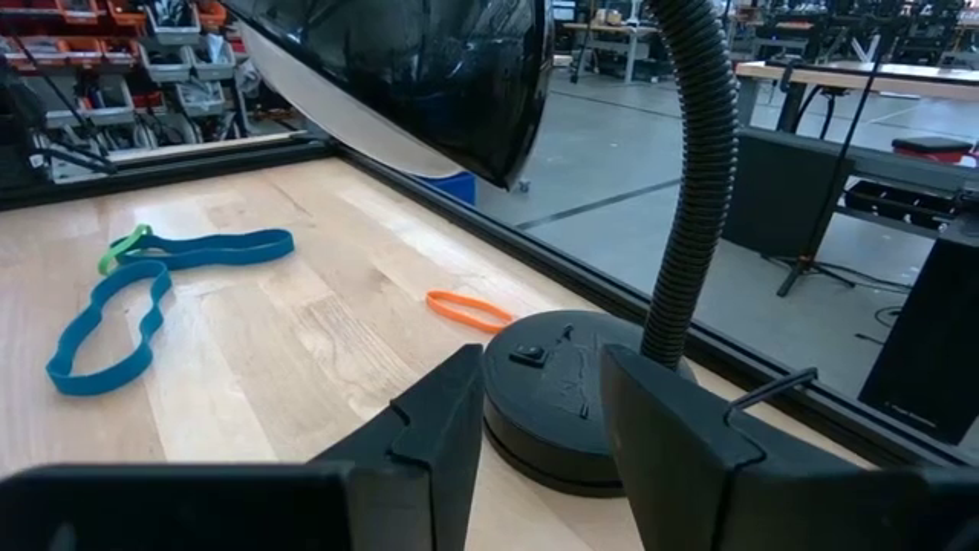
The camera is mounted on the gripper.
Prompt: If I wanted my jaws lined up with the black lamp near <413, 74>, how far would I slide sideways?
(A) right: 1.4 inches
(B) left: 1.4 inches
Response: B

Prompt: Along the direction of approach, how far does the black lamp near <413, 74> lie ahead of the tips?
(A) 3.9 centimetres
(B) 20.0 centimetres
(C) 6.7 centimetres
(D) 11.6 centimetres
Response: C

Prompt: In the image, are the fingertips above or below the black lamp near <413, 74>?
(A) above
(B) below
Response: B

